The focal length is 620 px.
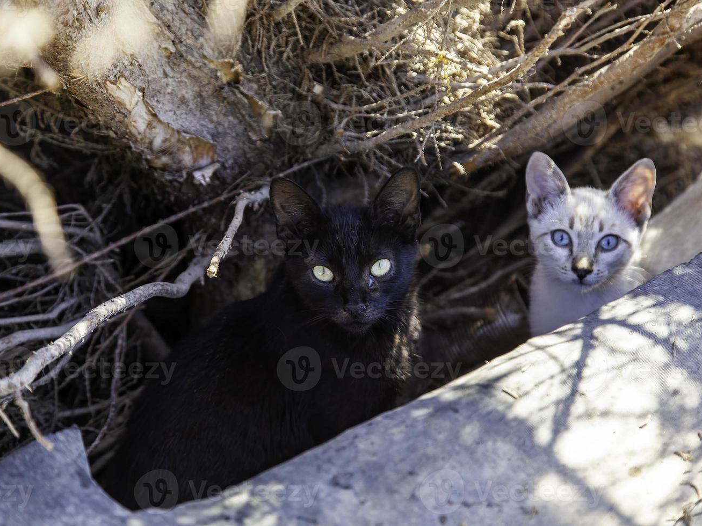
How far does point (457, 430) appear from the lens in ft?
6.75

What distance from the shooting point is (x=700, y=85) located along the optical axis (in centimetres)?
372

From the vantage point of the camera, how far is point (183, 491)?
243cm

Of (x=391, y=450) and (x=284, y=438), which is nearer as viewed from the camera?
(x=391, y=450)

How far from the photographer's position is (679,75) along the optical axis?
3688 millimetres

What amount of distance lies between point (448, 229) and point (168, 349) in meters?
1.83

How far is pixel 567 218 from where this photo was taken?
2.96 meters

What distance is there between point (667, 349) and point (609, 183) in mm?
1918

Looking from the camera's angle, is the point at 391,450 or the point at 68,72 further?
the point at 68,72

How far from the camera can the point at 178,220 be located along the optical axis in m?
3.36

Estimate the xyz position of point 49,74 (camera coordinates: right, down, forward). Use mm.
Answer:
(-1197, -750, 2419)

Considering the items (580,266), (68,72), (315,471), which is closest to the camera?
(315,471)

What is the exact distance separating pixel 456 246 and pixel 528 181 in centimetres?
84

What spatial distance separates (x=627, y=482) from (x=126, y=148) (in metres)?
2.44

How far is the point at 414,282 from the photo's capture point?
2820 mm

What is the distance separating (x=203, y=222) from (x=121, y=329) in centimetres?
68

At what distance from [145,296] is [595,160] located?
2941 millimetres

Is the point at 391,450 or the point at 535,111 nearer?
the point at 391,450

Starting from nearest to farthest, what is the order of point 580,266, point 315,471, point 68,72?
point 315,471 → point 68,72 → point 580,266

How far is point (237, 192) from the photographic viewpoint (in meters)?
2.94

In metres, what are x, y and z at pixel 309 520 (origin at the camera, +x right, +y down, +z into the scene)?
(-0.12, 0.77, 1.85)

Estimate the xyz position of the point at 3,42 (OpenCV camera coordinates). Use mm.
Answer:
(-1244, -792, 2178)

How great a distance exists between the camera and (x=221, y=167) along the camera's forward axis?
3.00 metres
